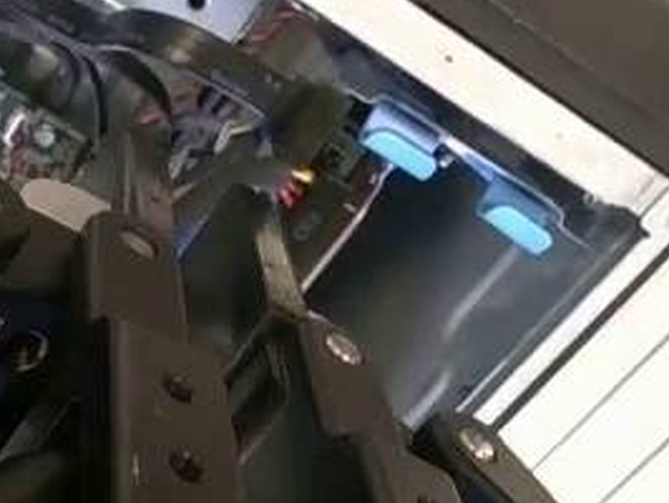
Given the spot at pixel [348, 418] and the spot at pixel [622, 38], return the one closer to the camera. the spot at pixel [348, 418]
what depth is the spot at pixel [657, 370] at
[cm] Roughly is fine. ~44 cm
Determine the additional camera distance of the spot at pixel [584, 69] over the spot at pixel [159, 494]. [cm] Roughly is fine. ~12 cm
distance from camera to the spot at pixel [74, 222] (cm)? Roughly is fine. ~13 cm
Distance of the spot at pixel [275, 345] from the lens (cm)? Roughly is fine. ~13 cm
